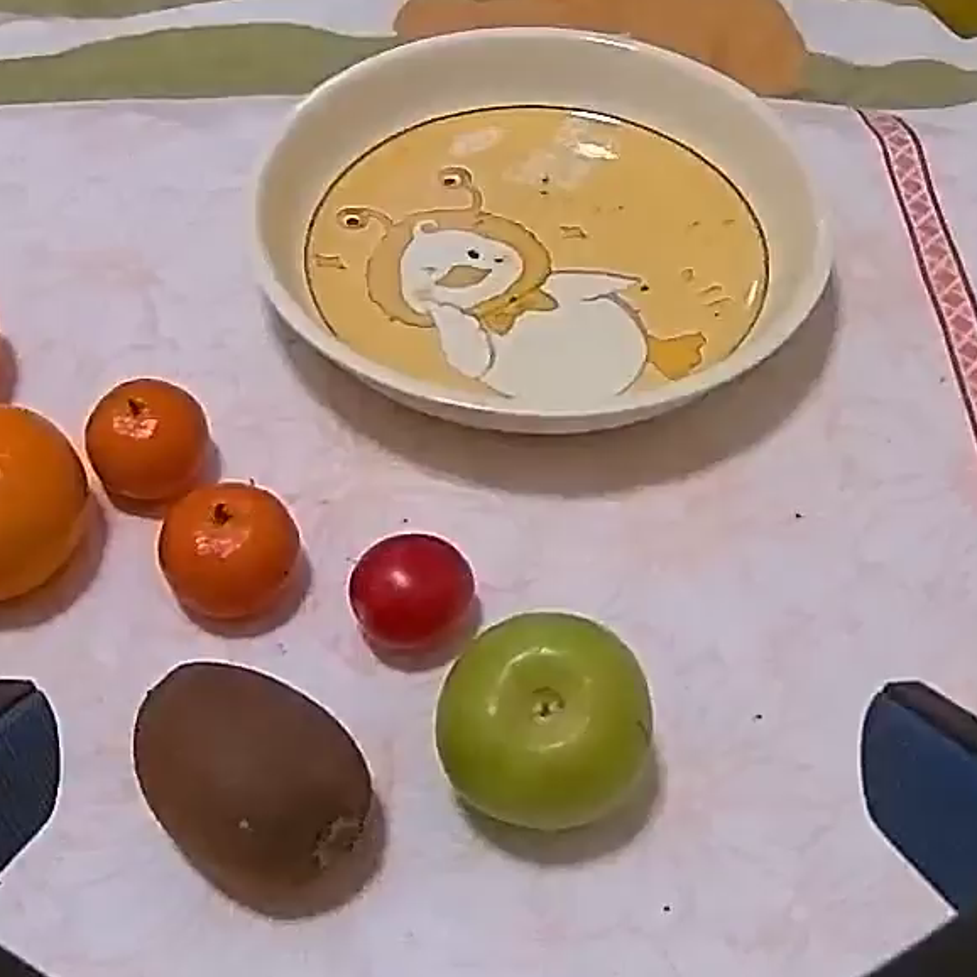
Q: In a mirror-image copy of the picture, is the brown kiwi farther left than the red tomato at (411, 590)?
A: No
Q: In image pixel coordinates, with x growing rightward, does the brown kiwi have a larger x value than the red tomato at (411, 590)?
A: No
